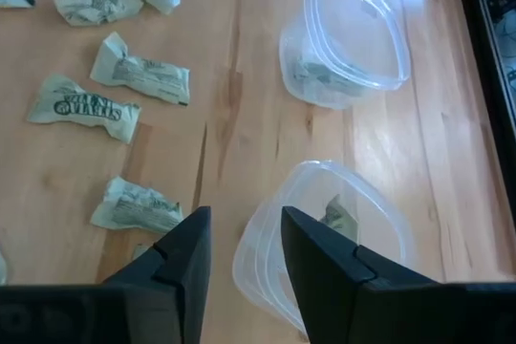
Increasing the gripper's distance from the green-and-white packet at (135, 206) requires a lateral move to the right.
The move from the green-and-white packet at (135, 206) to the small wrapper at (338, 220) in camera left/right, up/down and forward/back is 4.4 in to the right, 0.4 in down and 0.8 in forward.
